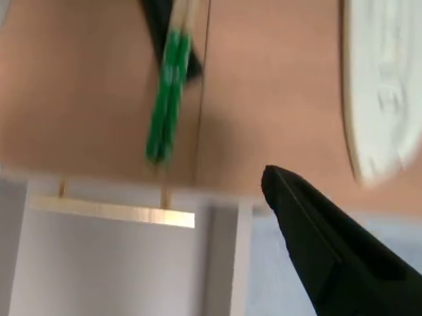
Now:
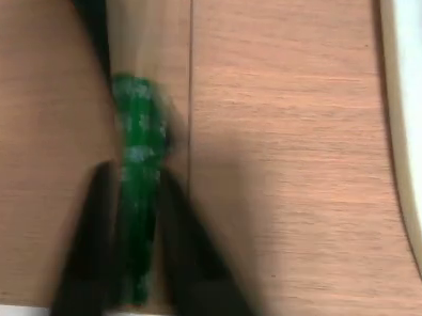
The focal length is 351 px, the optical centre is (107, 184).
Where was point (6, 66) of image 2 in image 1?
[77, 17]
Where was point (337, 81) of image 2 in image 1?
[315, 41]
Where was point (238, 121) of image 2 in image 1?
[242, 66]
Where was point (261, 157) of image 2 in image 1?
[256, 92]
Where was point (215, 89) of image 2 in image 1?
[227, 43]
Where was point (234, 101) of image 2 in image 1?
[240, 52]
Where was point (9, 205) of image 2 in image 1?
[74, 115]
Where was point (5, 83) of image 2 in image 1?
[75, 30]
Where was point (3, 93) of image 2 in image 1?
[73, 36]
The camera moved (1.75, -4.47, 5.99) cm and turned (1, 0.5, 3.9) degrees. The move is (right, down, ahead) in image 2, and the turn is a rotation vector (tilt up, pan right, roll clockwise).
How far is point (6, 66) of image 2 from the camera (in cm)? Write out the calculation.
Same point in image 1: (77, 17)
Lens distortion: small
Without the rotation = (77, 17) rotated by (-1, -0.5, -3.9) degrees = (63, 27)
Parallax in x = 63 - 6 = 57 px
Pixels from centre = 63 - 107 = -44 px
Depth = (focal length * move right - pixels from centre * move ahead) / parallax = (351 * 1.75 - (-44) * 5.99) / 57 = (614.25 - (-263.56)) / 57 = 877.81 / 57 = 15.4 cm
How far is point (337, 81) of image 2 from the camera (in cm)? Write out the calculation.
Same point in image 1: (315, 41)
Lens distortion: small
Without the rotation = (315, 41) rotated by (-1, -0.5, -3.9) degrees = (300, 35)
Parallax in y = 35 - 81 = -46 px
Pixels from centre = 35 - 184 = -149 px
Depth = (focal length * move down - pixels from centre * move ahead) / parallax = (351 * (-4.47) - (-149) * 5.99) / (-46) = (-1568.97 - (-892.51)) / (-46) = -676.46 / (-46) = 14.7 cm
